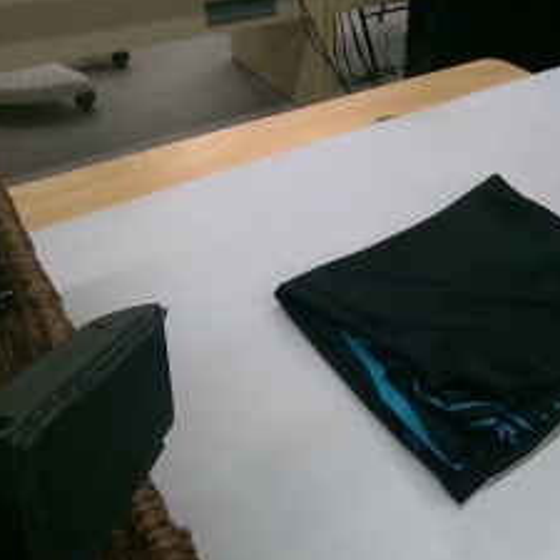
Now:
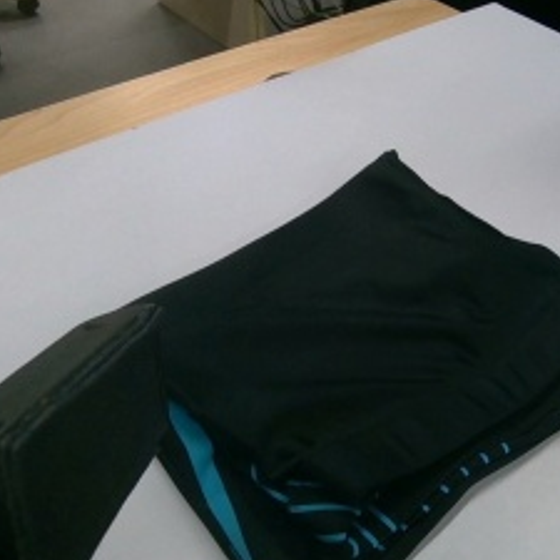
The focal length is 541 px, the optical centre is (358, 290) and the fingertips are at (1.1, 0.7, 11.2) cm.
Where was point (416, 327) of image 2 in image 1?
[527, 298]
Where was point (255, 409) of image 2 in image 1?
[418, 341]
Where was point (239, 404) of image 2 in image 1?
[406, 337]
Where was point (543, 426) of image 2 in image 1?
out of view
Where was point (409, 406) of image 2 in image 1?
[530, 347]
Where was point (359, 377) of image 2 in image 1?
[489, 327]
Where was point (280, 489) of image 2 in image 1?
[438, 396]
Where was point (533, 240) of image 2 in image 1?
out of view
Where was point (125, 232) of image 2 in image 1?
[291, 224]
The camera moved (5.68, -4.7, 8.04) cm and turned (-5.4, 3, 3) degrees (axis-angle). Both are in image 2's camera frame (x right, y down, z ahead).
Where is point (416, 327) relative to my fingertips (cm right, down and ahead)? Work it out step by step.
Same point in image 1: (527, 298)
Lens distortion: small
Corrected for the turn = (527, 298) rotated by (5.4, -3, -3) degrees = (496, 239)
Shift in y = 239 − 327 = -88 px
Pixels from centre = 239 − 290 = -51 px
Depth = (focal length × move down − pixels from centre × move ahead) / shift = (541 × (-4.7) − (-51) × 8.04) / (-88) = (-2542.7 − (-410.04)) / (-88) = -2132.66 / (-88) = 24.2 cm
Right of the camera = (x − centre x) × depth / focal length = (416 − 358) × 24.2 / 541 = 2.6 cm
Down from the camera = (y − centre y) × depth / focal length = (327 − 290) × 24.2 / 541 = 1.7 cm
From the fingertips = (right, down, depth) − fingertips = (2.6, 1.7, 24.2) − (1.1, 0.7, 11.2) = (1.5, 1.0, 13.0) cm
Is that point where the fingertips would close? no
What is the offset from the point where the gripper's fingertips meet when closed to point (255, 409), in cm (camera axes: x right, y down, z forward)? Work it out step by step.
Same point in image 1: (418, 341)
Lens distortion: small
Corrected for the turn = (418, 341) rotated by (5.4, -3, -3) degrees = (390, 287)
Shift in x = 390 − 255 = 135 px
Pixels from centre = 390 − 358 = 32 px
Depth = (focal length × move right − pixels from centre × move ahead) / shift = (541 × 5.68 − 32 × 8.04) / 135 = (3072.88 − 257.28) / 135 = 2815.6 / 135 = 20.9 cm
Right of the camera = (x − centre x) × depth / focal length = (255 − 358) × 20.9 / 541 = -4.0 cm
Down from the camera = (y − centre y) × depth / focal length = (409 − 290) × 20.9 / 541 = 4.6 cm
From the fingertips = (right, down, depth) − fingertips = (-4.0, 4.6, 20.9) − (1.1, 0.7, 11.2) = (-5.1, 3.9, 9.7) cm
Is that point where the fingertips would close? no
